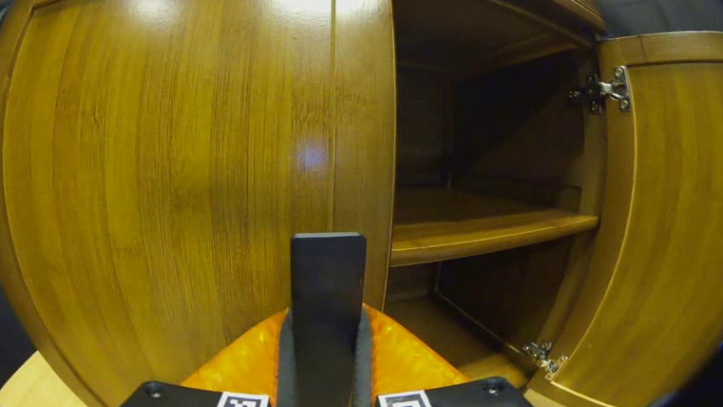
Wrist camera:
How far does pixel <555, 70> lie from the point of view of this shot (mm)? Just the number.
285
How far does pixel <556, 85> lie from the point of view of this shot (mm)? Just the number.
290
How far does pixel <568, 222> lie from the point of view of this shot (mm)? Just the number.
239
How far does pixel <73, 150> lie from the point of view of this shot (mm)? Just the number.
105
